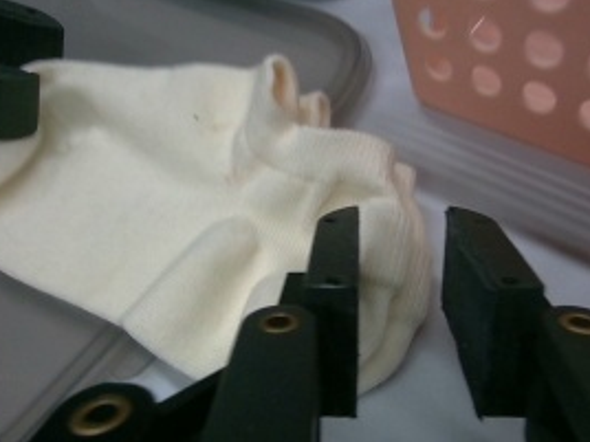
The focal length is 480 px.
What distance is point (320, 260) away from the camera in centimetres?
7.6

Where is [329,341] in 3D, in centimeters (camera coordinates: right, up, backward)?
(0.5, -1.8, -7.1)

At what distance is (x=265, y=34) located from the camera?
202 mm

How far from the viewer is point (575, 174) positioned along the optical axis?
0.12 metres

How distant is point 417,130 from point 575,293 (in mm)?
69

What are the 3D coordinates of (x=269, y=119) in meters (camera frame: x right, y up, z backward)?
(-0.006, 0.024, -0.115)

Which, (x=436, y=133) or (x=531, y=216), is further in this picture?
(x=436, y=133)

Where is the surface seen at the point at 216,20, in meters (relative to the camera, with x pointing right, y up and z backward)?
(-0.034, 0.089, -0.218)

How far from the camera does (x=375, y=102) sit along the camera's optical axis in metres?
0.16

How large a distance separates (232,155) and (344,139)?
0.04 metres

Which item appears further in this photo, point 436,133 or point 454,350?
point 436,133

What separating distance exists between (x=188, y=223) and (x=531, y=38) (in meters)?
0.09

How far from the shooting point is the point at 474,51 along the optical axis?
0.12 m

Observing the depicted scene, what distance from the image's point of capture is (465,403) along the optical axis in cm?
10.4

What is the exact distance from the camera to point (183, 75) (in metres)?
0.15

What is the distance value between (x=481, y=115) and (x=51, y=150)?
0.13 m

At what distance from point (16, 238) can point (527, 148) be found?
151 mm

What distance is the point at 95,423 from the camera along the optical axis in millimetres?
59

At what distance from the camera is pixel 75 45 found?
242 millimetres

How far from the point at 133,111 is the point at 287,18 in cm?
8.7

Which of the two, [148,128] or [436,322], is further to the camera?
[148,128]
